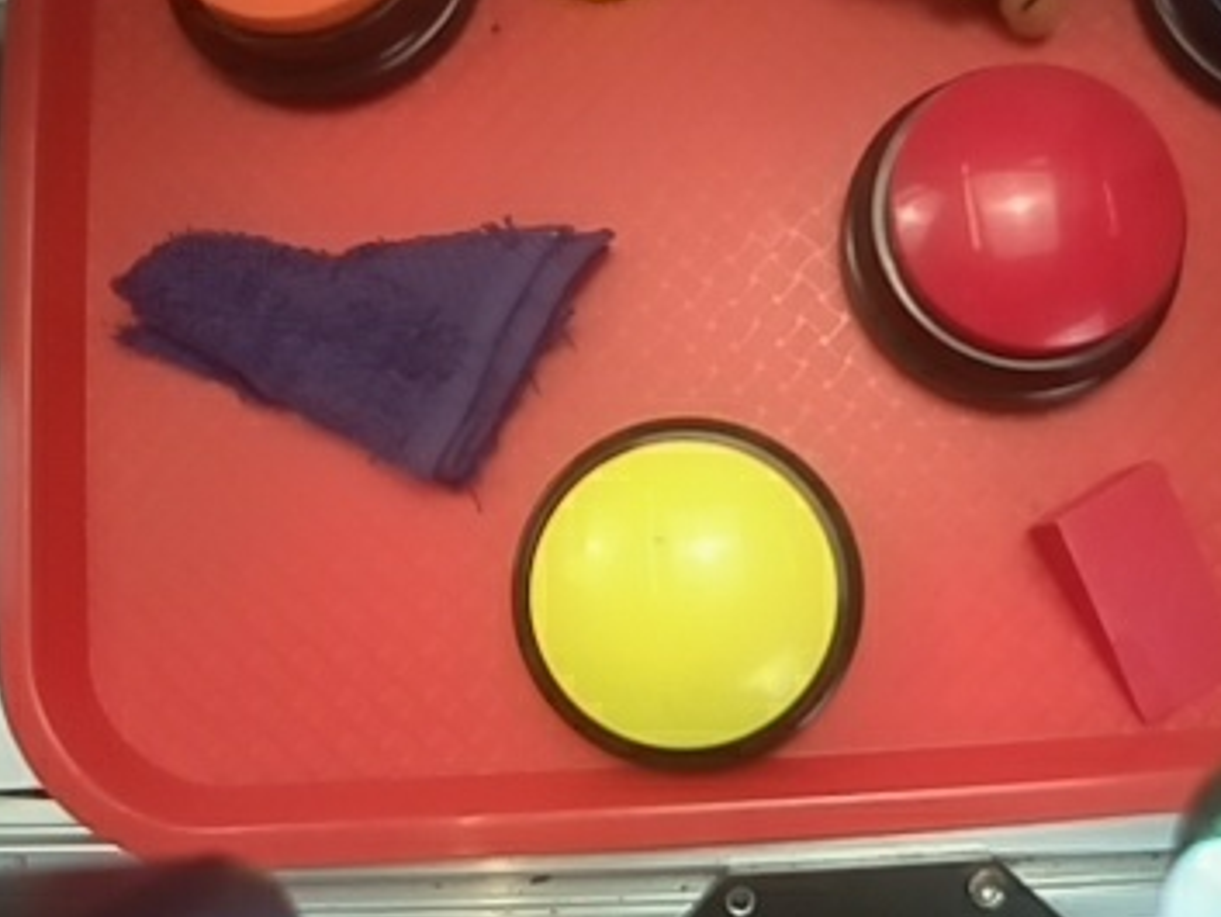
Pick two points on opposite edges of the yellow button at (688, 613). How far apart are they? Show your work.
Physical size ~ 8.3 cm
Edge pixels: (688, 423), (688, 763)
Size in the image = 763 - 423 = 340 px
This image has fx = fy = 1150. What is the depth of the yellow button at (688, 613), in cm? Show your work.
Distance = focal length * physical size / size in the image = 1150 * 8.3 / 340 = 28.1 cm
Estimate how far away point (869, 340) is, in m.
0.321
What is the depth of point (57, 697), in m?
0.298
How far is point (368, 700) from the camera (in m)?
0.310
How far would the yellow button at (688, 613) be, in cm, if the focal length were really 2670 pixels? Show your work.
Distance = focal length * physical size / size in the image = 2670 * 8.3 / 340 = 65.2 cm
